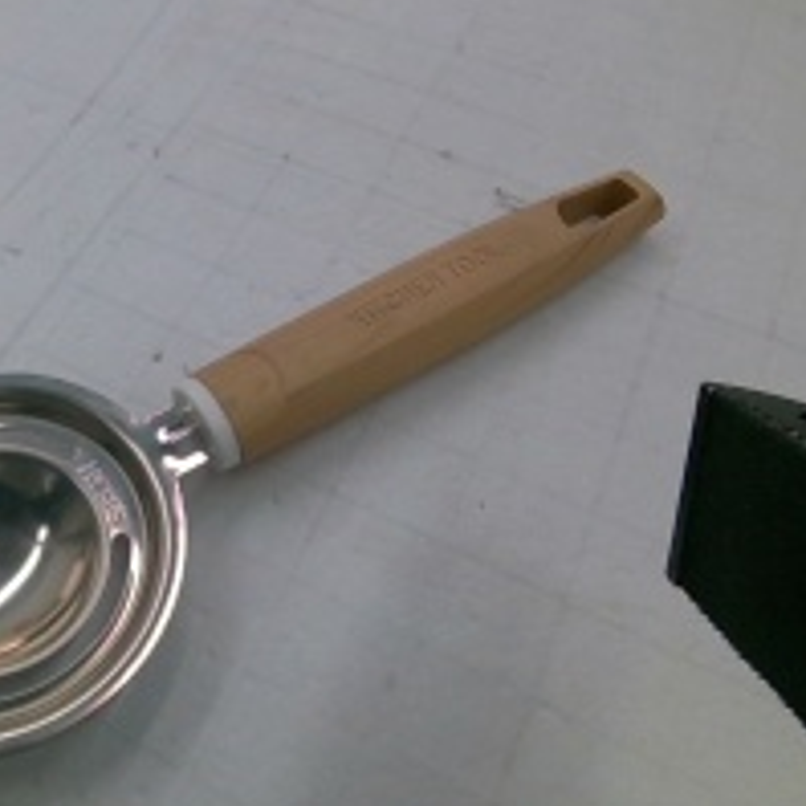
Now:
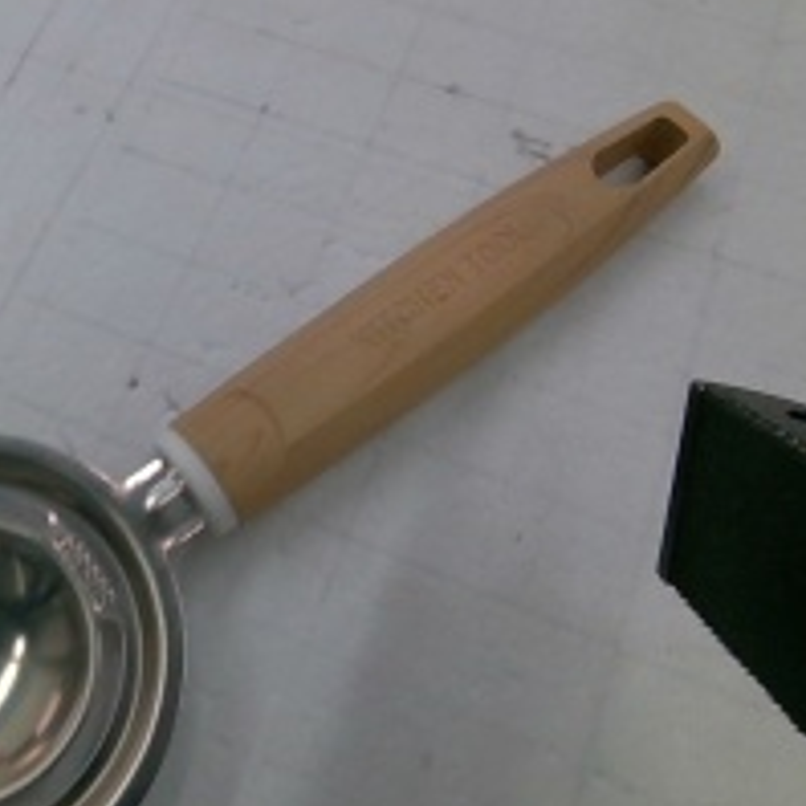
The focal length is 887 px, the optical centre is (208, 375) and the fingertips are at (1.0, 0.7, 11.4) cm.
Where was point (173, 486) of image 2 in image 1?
[185, 426]
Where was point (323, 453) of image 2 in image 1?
[316, 416]
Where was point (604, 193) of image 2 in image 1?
[565, 230]
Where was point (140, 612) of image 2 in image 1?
[148, 528]
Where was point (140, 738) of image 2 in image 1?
[134, 634]
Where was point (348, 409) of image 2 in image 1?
[340, 371]
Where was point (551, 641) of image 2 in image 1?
[507, 591]
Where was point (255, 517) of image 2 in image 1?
[254, 464]
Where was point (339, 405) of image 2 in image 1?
[334, 367]
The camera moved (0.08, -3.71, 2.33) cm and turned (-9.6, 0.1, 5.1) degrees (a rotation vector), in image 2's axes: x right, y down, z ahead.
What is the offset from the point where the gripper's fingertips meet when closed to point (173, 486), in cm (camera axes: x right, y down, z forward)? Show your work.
Same point in image 1: (185, 426)
Lens distortion: small
Without the rotation = (185, 426) rotated by (9.6, -0.1, -5.1) degrees = (181, 279)
Shift in y = 279 - 486 = -207 px
Pixels from centre = 279 - 375 = -96 px
Depth = (focal length · move down - pixels from centre · move ahead) / shift = (887 · (-3.71) - (-96) · 2.33) / (-207) = (-3290.77 - (-223.68)) / (-207) = -3067.09 / (-207) = 14.8 cm
Right of the camera = (x - centre x) · depth / focal length = (173 - 208) · 14.8 / 887 = -0.6 cm
Down from the camera = (y - centre y) · depth / focal length = (486 - 375) · 14.8 / 887 = 1.9 cm
Offset = (right, down, depth) - fingertips = (-0.6, 1.9, 14.8) - (1.0, 0.7, 11.4) = (-1.6, 1.2, 3.4) cm
Between the fingers? no
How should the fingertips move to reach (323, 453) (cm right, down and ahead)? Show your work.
Same point in image 1: (316, 416)
Lens distortion: small
Without the rotation = (316, 416) rotated by (9.6, -0.1, -5.1) degrees = (312, 257)
Shift in y = 257 - 453 = -196 px
Pixels from centre = 257 - 375 = -118 px
Depth = (focal length · move down - pixels from centre · move ahead) / shift = (887 · (-3.71) - (-118) · 2.33) / (-196) = (-3290.77 - (-274.94)) / (-196) = -3015.83 / (-196) = 15.4 cm
Right of the camera = (x - centre x) · depth / focal length = (323 - 208) · 15.4 / 887 = 2.0 cm
Down from the camera = (y - centre y) · depth / focal length = (453 - 375) · 15.4 / 887 = 1.4 cm
Offset = (right, down, depth) - fingertips = (2.0, 1.4, 15.4) - (1.0, 0.7, 11.4) = (1.0, 0.7, 4.0) cm
Between the fingers? no
